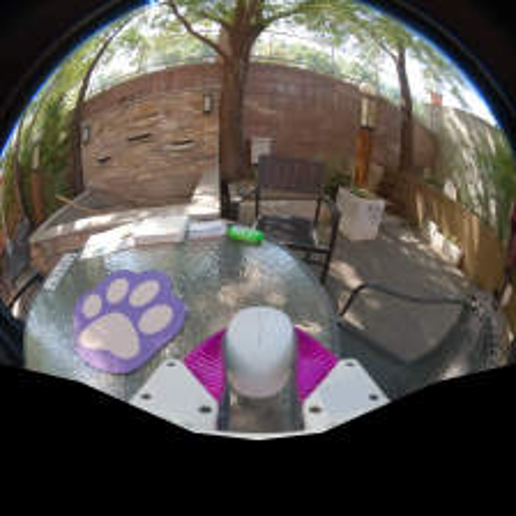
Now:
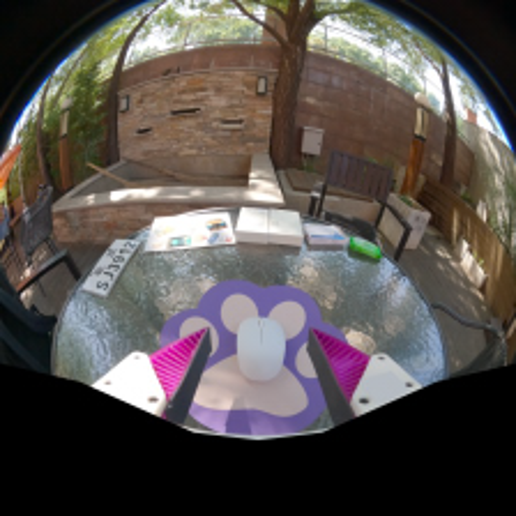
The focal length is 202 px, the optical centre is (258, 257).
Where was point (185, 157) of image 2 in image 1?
[143, 182]
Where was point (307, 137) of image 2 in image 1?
[255, 147]
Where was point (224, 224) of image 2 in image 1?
[132, 234]
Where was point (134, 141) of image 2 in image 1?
[97, 171]
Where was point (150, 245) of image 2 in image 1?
[83, 255]
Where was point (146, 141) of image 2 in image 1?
[107, 170]
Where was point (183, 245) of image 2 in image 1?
[101, 252]
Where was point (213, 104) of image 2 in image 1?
[164, 128]
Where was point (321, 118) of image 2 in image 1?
[269, 127]
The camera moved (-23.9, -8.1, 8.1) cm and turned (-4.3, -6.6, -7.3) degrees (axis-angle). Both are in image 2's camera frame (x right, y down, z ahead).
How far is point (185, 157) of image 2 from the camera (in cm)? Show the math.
Match in image 1: (143, 182)
Lens distortion: too large to triangulate
Depth ~ 276.4 cm
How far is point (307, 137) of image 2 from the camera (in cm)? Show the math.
Match in image 1: (255, 147)
Lens distortion: too large to triangulate
Depth ~ 264.1 cm
